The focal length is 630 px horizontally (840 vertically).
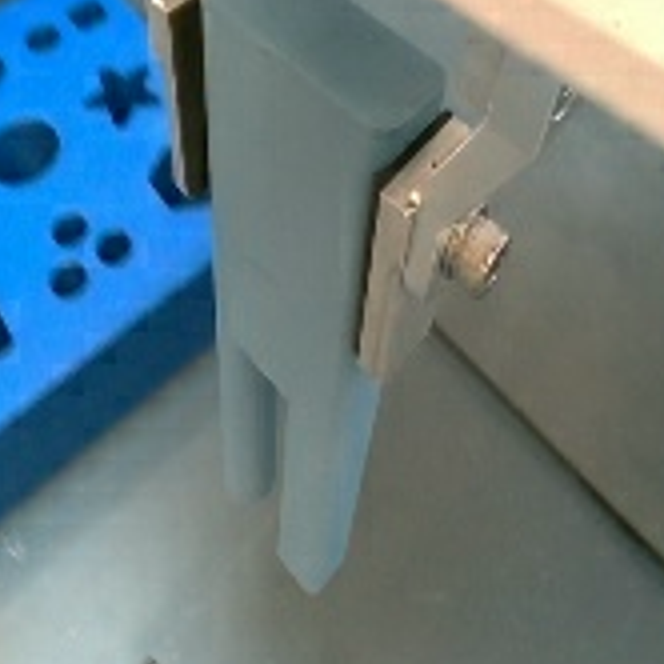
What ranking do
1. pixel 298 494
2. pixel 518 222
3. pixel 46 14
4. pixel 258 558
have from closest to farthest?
pixel 298 494
pixel 258 558
pixel 518 222
pixel 46 14

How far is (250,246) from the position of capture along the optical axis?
146 millimetres

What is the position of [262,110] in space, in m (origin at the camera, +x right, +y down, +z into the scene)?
(-0.014, -0.032, 0.121)

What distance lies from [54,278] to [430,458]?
0.675ft

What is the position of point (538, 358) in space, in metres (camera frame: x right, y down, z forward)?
(0.107, 0.011, 0.339)

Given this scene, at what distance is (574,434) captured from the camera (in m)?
0.331

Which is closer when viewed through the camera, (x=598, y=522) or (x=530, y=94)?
(x=530, y=94)

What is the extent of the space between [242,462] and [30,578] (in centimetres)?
14.3

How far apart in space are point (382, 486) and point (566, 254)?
5.07 inches

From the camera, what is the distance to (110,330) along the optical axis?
0.289 m

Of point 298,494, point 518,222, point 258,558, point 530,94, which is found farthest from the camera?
point 518,222

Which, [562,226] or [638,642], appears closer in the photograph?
[638,642]

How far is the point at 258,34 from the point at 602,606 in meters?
0.275

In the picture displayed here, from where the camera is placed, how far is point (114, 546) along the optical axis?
0.959 feet

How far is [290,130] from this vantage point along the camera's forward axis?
0.118 meters

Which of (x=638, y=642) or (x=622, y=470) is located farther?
(x=622, y=470)

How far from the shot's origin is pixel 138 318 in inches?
11.59

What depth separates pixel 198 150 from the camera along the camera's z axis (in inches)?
5.72

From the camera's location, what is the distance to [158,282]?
1.001 feet

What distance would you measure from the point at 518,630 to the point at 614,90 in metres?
0.262

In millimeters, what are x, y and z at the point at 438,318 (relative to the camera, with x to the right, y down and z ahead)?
(59, -6, 365)

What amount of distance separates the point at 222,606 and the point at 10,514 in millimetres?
113

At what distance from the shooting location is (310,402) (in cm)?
16.0
